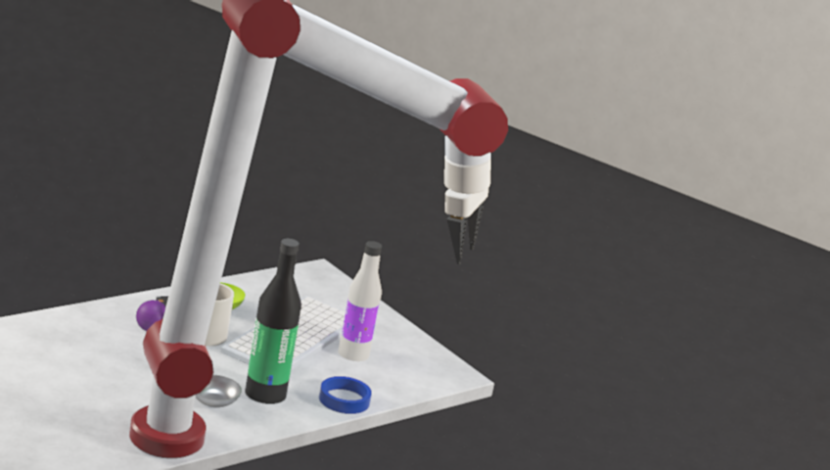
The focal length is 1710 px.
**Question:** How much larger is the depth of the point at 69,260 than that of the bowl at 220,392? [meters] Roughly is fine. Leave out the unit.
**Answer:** 1.8

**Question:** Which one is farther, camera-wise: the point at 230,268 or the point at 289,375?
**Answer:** point at 230,268

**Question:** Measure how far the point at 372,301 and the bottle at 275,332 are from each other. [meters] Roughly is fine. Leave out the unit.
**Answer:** 0.3

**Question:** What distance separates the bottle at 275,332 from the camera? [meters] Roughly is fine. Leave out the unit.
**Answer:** 3.0

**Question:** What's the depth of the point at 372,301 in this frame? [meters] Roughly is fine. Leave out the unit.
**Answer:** 3.2

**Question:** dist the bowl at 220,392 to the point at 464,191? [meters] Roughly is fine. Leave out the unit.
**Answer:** 0.6

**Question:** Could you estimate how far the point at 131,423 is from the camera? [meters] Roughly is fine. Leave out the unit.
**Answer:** 2.8

